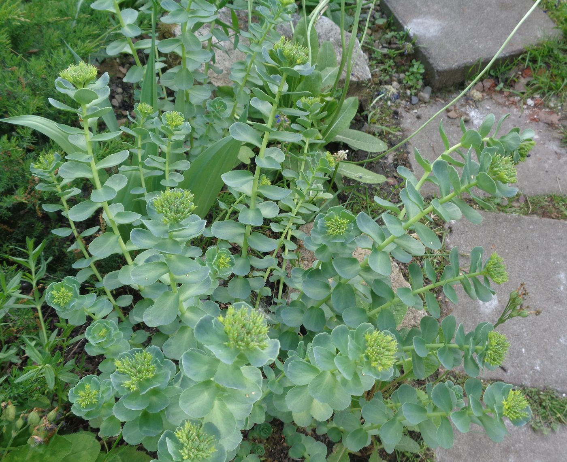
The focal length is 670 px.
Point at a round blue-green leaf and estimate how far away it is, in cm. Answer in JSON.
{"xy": [163, 310], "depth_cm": 59.9}
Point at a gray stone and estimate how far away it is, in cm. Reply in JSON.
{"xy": [335, 39], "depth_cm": 130.0}
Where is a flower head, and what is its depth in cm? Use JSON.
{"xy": [245, 328], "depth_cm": 53.2}
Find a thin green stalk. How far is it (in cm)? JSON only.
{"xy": [261, 156], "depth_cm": 71.4}
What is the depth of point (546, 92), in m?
1.323
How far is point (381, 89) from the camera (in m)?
1.296
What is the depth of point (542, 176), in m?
1.187
